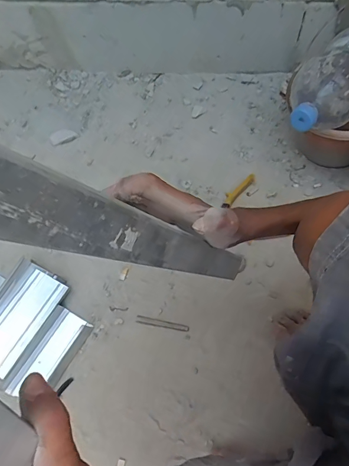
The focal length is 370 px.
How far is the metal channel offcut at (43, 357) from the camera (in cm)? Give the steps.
Edges: (72, 312), (15, 396)
Physical size ≈ 19.2 cm
Apparent size = √((72 - 15)² + (396 - 312)²) = 102 px
Depth = focal length · physical size / apparent size = 370 · 19.2 / 102 = 69.6 cm
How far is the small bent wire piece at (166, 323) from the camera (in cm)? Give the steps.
Edges: (136, 318), (189, 329)
Physical size ≈ 10.6 cm
Apparent size = √((189 - 136)² + (329 - 318)²) = 54 px
Depth = focal length · physical size / apparent size = 370 · 10.6 / 54 = 72.6 cm
